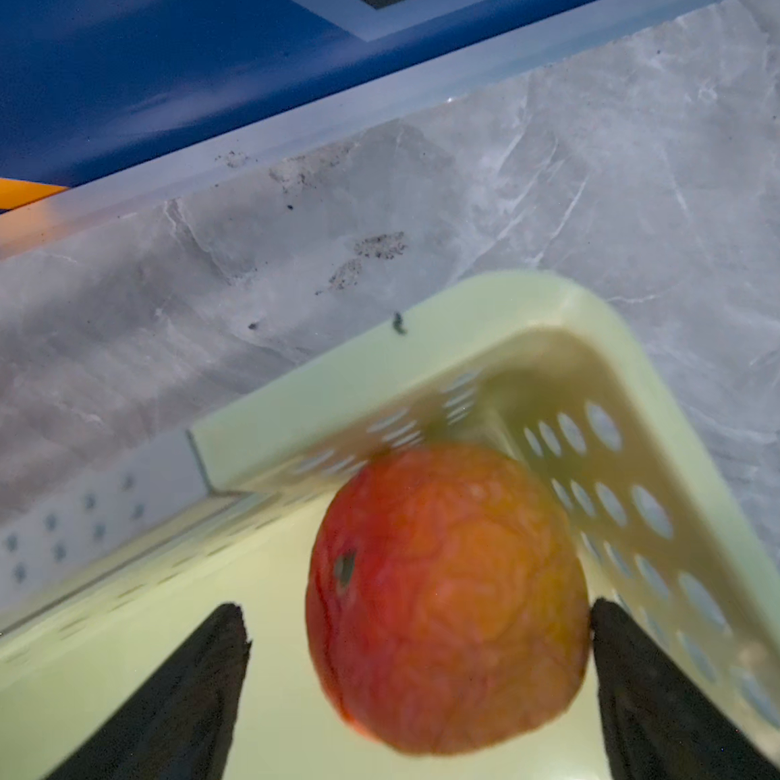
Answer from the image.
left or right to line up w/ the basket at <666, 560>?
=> Right
